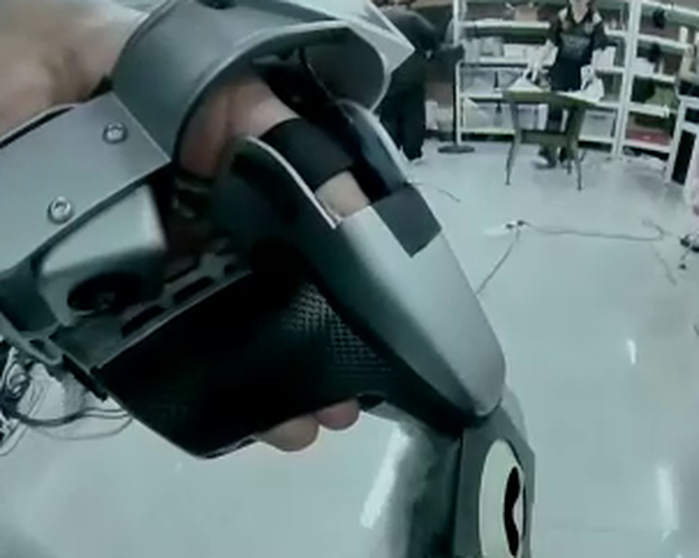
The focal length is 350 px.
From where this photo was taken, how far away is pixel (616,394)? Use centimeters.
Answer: It's about 65.7 cm away.
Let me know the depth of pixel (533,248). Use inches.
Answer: I'd estimate 55.2 in.
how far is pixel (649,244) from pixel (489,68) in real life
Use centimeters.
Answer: 292.6 cm
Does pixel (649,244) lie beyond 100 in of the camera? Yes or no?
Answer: no
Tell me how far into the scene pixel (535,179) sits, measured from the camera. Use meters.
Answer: Approximately 2.338 m.
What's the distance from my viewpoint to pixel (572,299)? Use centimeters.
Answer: I'd say 103.2 cm.
